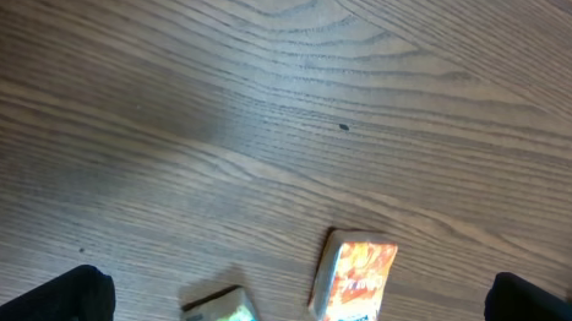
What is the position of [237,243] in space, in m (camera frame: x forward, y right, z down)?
(0.303, -0.037, 0.062)

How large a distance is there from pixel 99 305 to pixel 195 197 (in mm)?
189

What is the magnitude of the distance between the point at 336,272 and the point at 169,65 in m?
0.190

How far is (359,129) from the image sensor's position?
1.002 feet

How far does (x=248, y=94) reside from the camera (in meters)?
0.276

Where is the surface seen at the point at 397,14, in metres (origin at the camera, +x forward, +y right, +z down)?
(0.290, 0.083, -0.109)

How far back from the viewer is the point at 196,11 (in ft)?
0.833

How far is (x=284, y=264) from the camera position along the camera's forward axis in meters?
0.318

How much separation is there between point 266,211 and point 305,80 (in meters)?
0.102

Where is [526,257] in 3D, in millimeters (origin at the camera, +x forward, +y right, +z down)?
(389, 238, 97)

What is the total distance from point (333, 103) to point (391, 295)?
0.602 feet

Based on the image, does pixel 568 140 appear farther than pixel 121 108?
Yes

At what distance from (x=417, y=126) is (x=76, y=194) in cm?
25.4

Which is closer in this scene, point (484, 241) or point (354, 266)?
point (354, 266)

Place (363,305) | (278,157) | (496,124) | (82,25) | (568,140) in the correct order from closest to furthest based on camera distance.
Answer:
(82,25) → (278,157) → (363,305) → (496,124) → (568,140)

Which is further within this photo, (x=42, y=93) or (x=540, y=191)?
(x=540, y=191)

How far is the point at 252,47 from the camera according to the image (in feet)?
0.882

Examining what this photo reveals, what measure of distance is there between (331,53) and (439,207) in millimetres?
167

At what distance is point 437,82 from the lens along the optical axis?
0.313m

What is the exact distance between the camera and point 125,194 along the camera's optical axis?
27.2 centimetres

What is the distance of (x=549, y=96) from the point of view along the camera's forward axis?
1.138 feet

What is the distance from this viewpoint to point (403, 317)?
1.200 feet

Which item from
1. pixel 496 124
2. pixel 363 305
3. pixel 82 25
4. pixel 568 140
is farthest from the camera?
pixel 568 140
